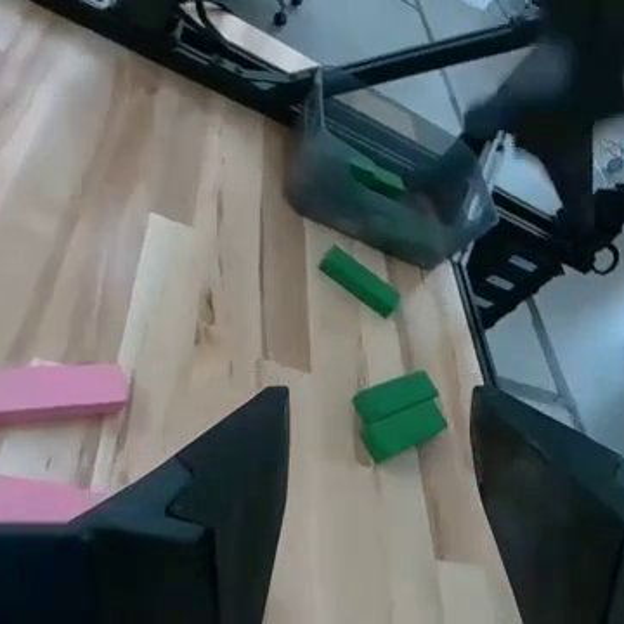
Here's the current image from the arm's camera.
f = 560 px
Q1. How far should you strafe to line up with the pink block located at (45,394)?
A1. left: 156 millimeters

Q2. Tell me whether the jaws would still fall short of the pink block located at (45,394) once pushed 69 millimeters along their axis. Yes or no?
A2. yes

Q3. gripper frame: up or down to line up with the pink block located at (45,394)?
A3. down

